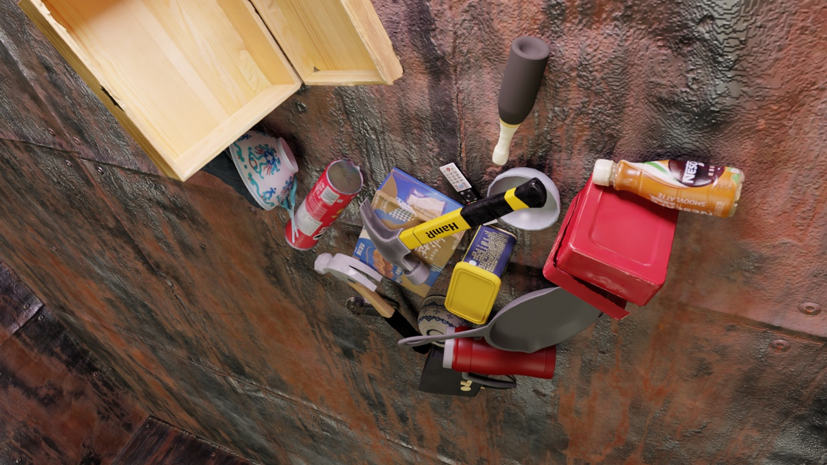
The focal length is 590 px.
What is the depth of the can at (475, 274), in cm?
97.2
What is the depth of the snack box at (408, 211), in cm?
101.4
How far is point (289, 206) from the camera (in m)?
1.071
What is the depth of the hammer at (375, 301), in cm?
117.7
